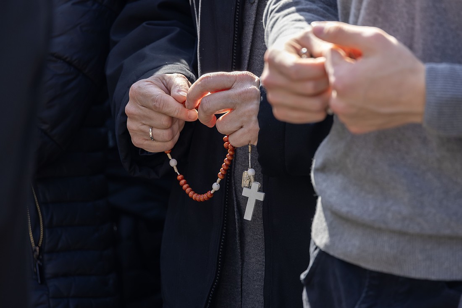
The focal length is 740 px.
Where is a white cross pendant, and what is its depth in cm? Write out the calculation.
Pixel: (252, 198)
Endpoints: (247, 219), (255, 182)
Apparent span = √((255 − 247)² + (219 − 182)²) = 38 px
Physical span ≈ 4.5 cm
Depth = focal length × physical span ÷ apparent span = 740 × 4.5 ÷ 38 = 87.6 cm
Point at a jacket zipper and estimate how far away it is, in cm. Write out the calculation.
Pixel: (40, 240)
Endpoints: (32, 186), (39, 283)
Apparent span = √((39 − 32)² + (283 − 186)²) = 97 px
Physical span ≈ 13.9 cm
Depth = focal length × physical span ÷ apparent span = 740 × 13.9 ÷ 97 = 106.0 cm
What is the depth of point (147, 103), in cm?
84.2
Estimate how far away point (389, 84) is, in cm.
56.3
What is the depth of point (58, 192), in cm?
105.5
